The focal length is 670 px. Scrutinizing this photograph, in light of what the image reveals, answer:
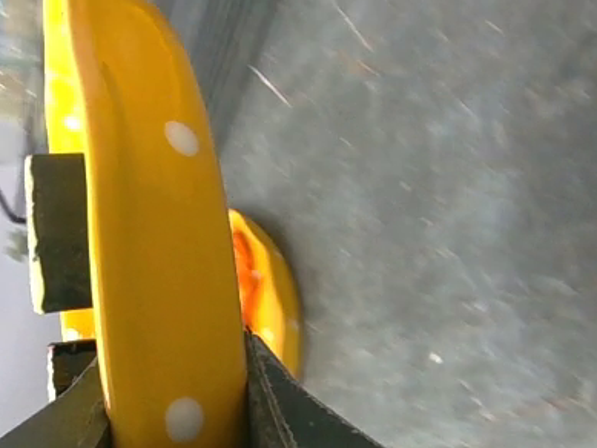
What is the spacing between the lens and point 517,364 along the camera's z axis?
32.4cm

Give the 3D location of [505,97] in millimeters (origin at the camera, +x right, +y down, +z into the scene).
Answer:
(96, -59, 338)

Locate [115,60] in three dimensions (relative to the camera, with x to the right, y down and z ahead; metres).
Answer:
(-0.031, -0.028, 0.112)

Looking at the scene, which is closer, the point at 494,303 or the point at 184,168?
the point at 184,168

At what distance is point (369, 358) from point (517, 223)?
0.420 ft

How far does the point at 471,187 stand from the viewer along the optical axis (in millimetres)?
352

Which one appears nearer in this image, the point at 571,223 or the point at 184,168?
the point at 184,168

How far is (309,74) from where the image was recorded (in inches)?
18.58

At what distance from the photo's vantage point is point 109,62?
0.364 ft

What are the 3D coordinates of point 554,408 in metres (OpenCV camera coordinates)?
(0.111, 0.082, 0.307)

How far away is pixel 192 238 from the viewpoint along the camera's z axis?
10.3cm

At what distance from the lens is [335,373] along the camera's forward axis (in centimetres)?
43.3

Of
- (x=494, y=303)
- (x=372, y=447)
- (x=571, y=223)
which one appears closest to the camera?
(x=372, y=447)

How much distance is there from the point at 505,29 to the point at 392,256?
13.2 centimetres

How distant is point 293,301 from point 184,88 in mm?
353

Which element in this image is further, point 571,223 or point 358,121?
point 358,121

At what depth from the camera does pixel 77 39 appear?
111mm

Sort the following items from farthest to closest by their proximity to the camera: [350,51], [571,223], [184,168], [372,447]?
[350,51], [571,223], [184,168], [372,447]

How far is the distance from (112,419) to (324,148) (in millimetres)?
373

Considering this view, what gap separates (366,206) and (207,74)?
24.4 centimetres

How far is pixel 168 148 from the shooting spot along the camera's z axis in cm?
10.7

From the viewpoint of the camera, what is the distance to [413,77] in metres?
0.39
